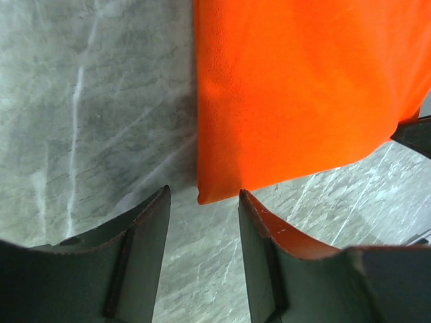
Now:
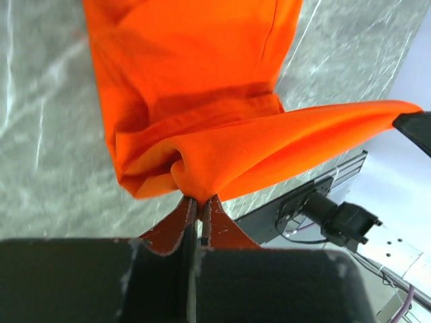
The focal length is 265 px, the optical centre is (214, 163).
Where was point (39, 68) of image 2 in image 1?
[104, 207]
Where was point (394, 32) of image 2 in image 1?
out of view
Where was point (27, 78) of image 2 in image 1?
[89, 220]
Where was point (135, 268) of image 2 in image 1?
on the gripper
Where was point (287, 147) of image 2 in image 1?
out of view
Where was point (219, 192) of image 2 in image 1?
moved
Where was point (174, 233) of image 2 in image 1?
on the gripper
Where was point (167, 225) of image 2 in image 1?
on the gripper
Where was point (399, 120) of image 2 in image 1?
moved
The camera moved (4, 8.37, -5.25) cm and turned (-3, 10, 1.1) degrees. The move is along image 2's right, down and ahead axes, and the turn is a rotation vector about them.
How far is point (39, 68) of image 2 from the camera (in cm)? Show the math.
Match in image 1: (104, 207)
Lens distortion: small
With the camera's turn undone = (104, 207) rotated by (3, -10, -1.1) degrees = (47, 199)
Disparity in y = 199 - 68 = 131 px
Pixels from centre = 199 - 163 = 36 px
Depth = (focal length * move down - pixels from centre * move ahead) / disparity = (265 * 8.37 - 36 * (-5.25)) / 131 = (2218.05 - (-189)) / 131 = 2407.05 / 131 = 18.4 cm
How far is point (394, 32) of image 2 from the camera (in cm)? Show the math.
Match in image 1: out of view, so can't triangulate
Depth ≈ 49.8 cm
